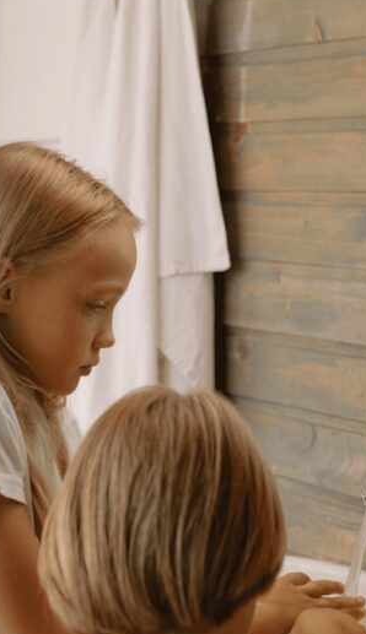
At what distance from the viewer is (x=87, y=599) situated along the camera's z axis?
2.77 ft

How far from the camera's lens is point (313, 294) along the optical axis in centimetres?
170

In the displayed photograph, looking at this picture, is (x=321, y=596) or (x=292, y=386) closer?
(x=321, y=596)

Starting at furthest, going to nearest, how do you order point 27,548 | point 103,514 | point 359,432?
1. point 359,432
2. point 27,548
3. point 103,514

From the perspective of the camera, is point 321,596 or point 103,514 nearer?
point 103,514

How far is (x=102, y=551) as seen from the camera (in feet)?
2.74

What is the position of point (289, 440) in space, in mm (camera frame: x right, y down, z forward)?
(163, 190, 1764)

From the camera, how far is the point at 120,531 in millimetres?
830

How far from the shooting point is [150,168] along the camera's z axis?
5.96 ft

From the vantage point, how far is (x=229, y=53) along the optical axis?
1.84 metres

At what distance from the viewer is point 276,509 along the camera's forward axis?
87cm

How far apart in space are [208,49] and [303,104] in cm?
26

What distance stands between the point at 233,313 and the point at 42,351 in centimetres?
69

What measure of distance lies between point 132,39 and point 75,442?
0.74 m

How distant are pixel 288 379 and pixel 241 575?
940mm

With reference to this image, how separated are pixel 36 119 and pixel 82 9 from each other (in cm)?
32

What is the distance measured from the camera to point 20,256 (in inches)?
46.9

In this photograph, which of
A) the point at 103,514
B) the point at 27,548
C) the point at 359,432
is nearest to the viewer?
the point at 103,514

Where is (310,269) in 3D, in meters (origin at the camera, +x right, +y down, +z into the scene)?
(0.19, -0.07, 1.71)

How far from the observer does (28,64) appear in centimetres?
220

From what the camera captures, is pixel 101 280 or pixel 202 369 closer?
pixel 101 280

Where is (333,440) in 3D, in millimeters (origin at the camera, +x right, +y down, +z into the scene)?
(220, 181, 1683)

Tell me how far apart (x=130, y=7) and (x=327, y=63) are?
1.20ft
